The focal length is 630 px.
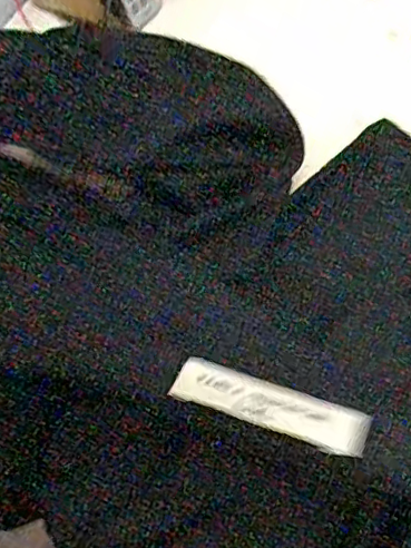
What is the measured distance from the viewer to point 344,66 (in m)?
0.472

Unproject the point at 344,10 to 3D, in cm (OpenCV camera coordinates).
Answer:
(10.9, -20.3, 50.9)

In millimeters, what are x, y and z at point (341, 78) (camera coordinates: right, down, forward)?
(98, -138, 462)

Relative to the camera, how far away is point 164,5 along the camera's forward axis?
0.532 metres

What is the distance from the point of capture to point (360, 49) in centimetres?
48.3

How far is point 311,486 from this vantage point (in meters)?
0.416

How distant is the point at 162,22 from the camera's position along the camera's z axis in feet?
1.732

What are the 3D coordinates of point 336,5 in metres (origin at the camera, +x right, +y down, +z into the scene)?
(0.104, -0.208, 0.514)

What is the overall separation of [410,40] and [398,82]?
0.049 meters

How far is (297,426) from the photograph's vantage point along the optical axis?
218 millimetres

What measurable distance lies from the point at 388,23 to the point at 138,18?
191 millimetres

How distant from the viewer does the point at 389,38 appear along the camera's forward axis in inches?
19.17

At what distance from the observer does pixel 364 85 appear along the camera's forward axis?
1.501 feet

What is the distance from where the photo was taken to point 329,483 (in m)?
0.413
